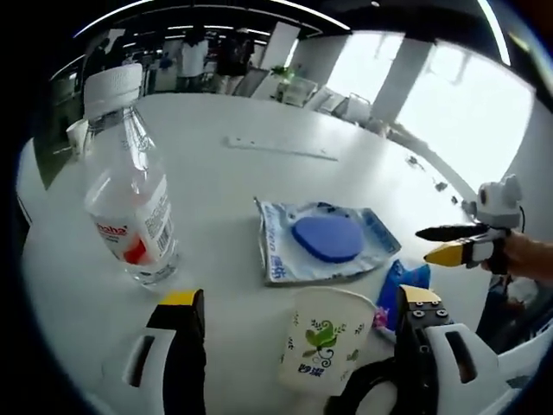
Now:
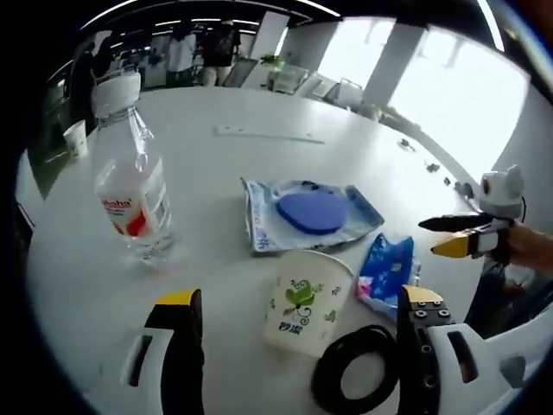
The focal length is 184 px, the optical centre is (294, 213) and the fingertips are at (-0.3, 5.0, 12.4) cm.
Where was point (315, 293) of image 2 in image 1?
[338, 334]
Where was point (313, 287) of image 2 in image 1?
[336, 328]
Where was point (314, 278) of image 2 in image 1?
[337, 318]
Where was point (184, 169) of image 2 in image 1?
[192, 181]
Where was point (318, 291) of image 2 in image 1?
[341, 332]
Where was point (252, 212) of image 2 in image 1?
[267, 237]
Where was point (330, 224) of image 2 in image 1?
[348, 251]
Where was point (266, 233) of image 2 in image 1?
[282, 261]
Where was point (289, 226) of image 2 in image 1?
[305, 253]
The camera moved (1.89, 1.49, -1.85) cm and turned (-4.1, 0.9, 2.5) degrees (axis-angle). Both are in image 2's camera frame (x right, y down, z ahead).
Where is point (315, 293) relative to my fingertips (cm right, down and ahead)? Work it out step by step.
In image 1: (338, 334)
Lens distortion: too large to triangulate
Depth by eye: about 12.9 cm
Right of the camera: about 1.6 cm
Down from the camera: about 6.1 cm
Offset = (right, down, depth) - fingertips = (1.6, 6.1, 12.9) - (-0.3, 5.0, 12.4) = (1.9, 1.1, 0.5) cm
Is that point where the fingertips would close? maybe
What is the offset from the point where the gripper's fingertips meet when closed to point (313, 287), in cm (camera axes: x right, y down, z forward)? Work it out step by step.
In image 1: (336, 328)
Lens distortion: too large to triangulate
Depth by eye: about 13.2 cm
Right of the camera: about 1.4 cm
Down from the camera: about 5.7 cm
Offset = (right, down, depth) - fingertips = (1.4, 5.7, 13.2) - (-0.3, 5.0, 12.4) = (1.7, 0.7, 0.8) cm
Is that point where the fingertips would close? maybe
